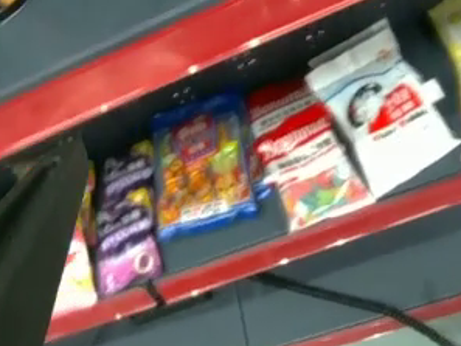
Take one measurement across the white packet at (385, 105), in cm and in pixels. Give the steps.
True size ≈ 14.8 cm
Opposite edges: (341, 131), (428, 80)
Apparent size = sqrt((428 - 341)^2 + (131 - 80)^2) = 101 px
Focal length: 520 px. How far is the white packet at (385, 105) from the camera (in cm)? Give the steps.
Distance = focal length * true size / apparent size = 520 * 14.8 / 101 = 76.2 cm
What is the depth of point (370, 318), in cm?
102.7
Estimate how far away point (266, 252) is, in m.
0.746
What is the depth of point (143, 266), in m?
0.783
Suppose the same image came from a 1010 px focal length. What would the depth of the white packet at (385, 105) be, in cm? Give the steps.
Distance = focal length * true size / apparent size = 1010 * 14.8 / 101 = 148.0 cm
